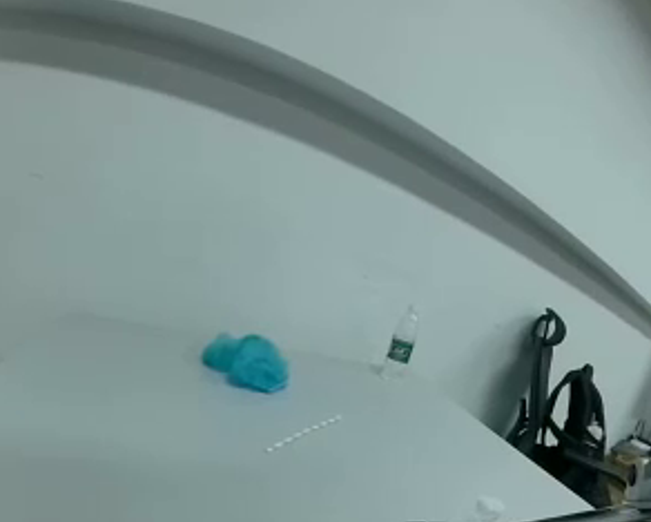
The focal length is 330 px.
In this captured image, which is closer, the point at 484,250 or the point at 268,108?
the point at 268,108

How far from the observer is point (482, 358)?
1.32 meters

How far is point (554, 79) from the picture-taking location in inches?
44.98

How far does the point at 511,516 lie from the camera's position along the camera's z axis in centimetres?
33.9

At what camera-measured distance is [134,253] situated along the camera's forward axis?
96.0 cm

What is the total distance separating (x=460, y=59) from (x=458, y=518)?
1248mm

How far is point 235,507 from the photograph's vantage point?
0.30 m

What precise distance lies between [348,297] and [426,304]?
1.019 feet

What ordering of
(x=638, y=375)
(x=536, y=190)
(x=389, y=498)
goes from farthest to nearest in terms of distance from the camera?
1. (x=638, y=375)
2. (x=536, y=190)
3. (x=389, y=498)

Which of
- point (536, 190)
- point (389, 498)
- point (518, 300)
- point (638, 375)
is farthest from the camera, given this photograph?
point (638, 375)

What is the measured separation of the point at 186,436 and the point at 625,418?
3.12 metres

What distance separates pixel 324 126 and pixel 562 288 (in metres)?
1.32

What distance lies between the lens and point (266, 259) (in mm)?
1056

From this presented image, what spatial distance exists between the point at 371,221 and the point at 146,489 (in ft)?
3.19

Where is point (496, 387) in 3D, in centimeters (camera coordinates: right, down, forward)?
(79.3, 56.9, 136.4)

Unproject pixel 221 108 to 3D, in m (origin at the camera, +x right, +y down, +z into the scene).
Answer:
(-0.299, -0.435, 1.000)

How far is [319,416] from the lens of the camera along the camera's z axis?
0.57 metres

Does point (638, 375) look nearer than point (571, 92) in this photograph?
No

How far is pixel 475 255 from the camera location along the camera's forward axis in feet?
4.14

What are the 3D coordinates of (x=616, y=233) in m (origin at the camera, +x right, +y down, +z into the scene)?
(1.409, -0.243, 1.336)

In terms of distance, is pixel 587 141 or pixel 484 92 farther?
pixel 587 141

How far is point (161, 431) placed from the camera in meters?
0.42

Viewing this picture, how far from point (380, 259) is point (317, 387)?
0.56m
